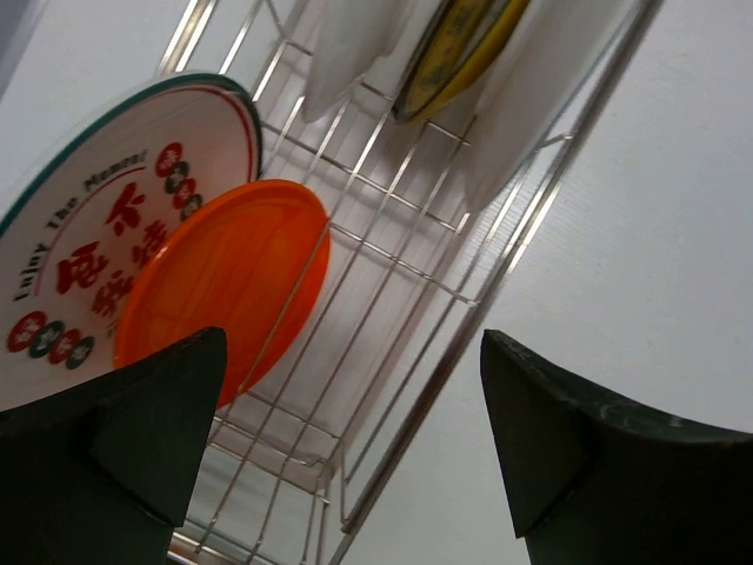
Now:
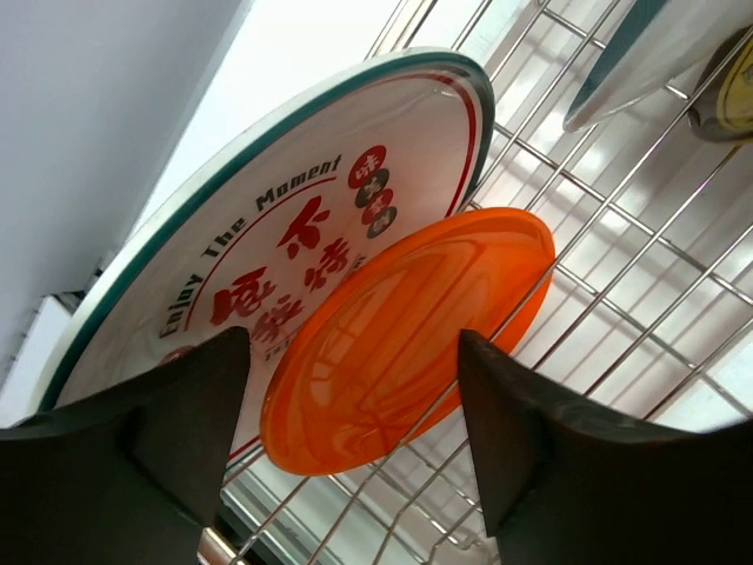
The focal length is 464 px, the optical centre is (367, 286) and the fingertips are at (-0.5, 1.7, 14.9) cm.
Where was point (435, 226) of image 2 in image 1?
[223, 196]
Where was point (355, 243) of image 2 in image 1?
[171, 225]
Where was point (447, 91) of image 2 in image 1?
[218, 99]
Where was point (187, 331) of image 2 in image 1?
[38, 296]
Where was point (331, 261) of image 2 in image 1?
[153, 241]
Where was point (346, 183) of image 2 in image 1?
[154, 172]
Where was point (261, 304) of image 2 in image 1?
[98, 277]
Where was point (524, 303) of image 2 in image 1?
[313, 254]
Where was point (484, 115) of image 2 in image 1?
[251, 116]
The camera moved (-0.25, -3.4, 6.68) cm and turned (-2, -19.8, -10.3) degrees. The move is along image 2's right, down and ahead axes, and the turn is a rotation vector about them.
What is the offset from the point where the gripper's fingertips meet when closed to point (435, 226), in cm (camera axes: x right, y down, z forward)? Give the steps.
In image 1: (223, 196)
Lens distortion: small
With the camera's turn undone = (223, 196) rotated by (2, 19.8, 10.3) degrees = (406, 173)
Shift in y = 173 − 226 = -53 px
Pixels from centre = 173 − 286 = -113 px
Depth = (focal length × move down − pixels from centre × move ahead) ÷ shift = (464 × (-3.4) − (-113) × 6.68) ÷ (-53) = (-1577.6 − (-754.84)) ÷ (-53) = -822.76 ÷ (-53) = 15.5 cm
Right of the camera = (x − centre x) × depth ÷ focal length = (435 − 367) × 15.5 ÷ 464 = 2.3 cm
Down from the camera = (y − centre y) × depth ÷ focal length = (226 − 286) × 15.5 ÷ 464 = -2.0 cm
From the fingertips = (right, down, depth) − fingertips = (2.3, -2.0, 15.5) − (-0.5, 1.7, 14.9) = (2.8, -3.7, 0.6) cm
Between the fingers? no
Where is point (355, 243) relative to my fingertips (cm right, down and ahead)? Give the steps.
In image 1: (171, 225)
Lens distortion: small
With the camera's turn undone = (171, 225) rotated by (2, 19.8, 10.3) degrees = (355, 196)
Shift in y = 196 − 243 = -47 px
Pixels from centre = 196 − 286 = -90 px
Depth = (focal length × move down − pixels from centre × move ahead) ÷ shift = (464 × (-3.4) − (-90) × 6.68) ÷ (-47) = (-1577.6 − (-601.2)) ÷ (-47) = -976.4 ÷ (-47) = 20.8 cm
Right of the camera = (x − centre x) × depth ÷ focal length = (355 − 367) × 20.8 ÷ 464 = -0.5 cm
Down from the camera = (y − centre y) × depth ÷ focal length = (243 − 286) × 20.8 ÷ 464 = -1.9 cm
From the fingertips = (right, down, depth) − fingertips = (-0.5, -1.9, 20.8) − (-0.5, 1.7, 14.9) = (0.0, -3.6, 5.9) cm
Between the fingers? no
